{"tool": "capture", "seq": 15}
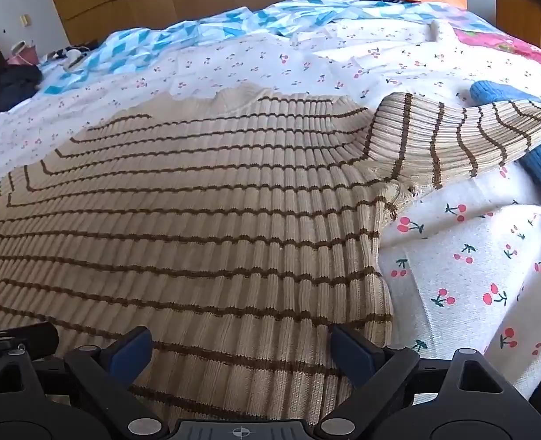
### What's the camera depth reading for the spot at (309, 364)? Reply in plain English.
The spot at (309, 364) lies at roughly 14 cm from the camera.

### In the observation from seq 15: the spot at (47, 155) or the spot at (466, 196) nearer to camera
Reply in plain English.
Looking at the spot at (47, 155) and the spot at (466, 196), what sits nearer the lens is the spot at (466, 196).

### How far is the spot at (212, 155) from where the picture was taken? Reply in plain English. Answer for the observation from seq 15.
The spot at (212, 155) appears at a camera distance of 29 cm.

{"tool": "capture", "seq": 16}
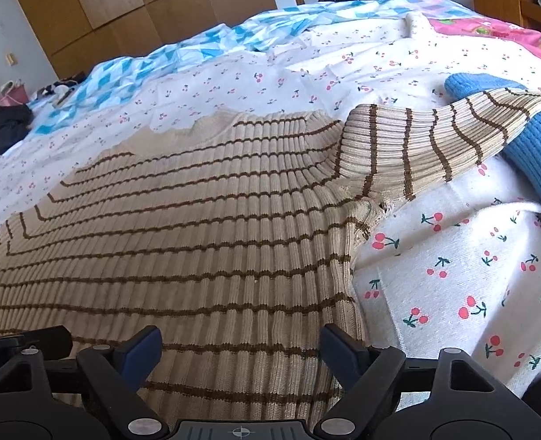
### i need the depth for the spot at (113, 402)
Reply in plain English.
The spot at (113, 402) lies at roughly 6 cm from the camera.

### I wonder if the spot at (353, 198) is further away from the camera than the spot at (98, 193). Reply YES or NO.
NO

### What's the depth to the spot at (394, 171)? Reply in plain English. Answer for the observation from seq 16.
The distance from the camera to the spot at (394, 171) is 22 cm.

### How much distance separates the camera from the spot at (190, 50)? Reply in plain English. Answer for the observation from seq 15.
The camera is separated from the spot at (190, 50) by 54 cm.

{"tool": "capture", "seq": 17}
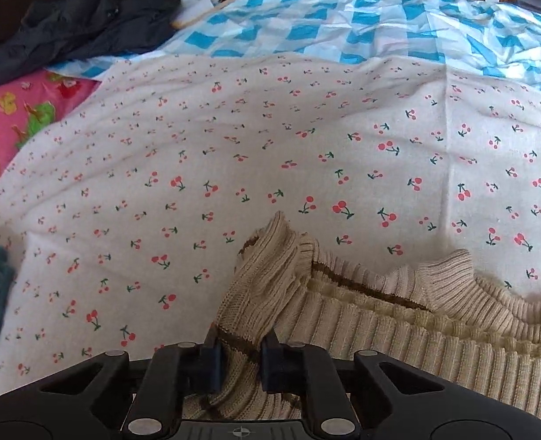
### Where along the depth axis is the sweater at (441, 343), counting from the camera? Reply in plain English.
The depth of the sweater at (441, 343) is 15 cm.

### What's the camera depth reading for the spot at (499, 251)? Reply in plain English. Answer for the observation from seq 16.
Seen from the camera, the spot at (499, 251) lies at a depth of 16 cm.

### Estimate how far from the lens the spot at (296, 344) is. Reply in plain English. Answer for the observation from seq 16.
The estimated depth of the spot at (296, 344) from the camera is 16 cm.

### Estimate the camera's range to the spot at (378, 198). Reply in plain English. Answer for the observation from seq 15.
The depth of the spot at (378, 198) is 20 cm.

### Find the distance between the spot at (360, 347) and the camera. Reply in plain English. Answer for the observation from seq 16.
Relative to the camera, the spot at (360, 347) sits at a depth of 10 cm.

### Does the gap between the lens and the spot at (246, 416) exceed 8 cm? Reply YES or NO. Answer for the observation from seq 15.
YES

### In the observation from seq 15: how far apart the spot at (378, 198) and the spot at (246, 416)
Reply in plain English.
The actual distance between the spot at (378, 198) and the spot at (246, 416) is close to 15 cm.

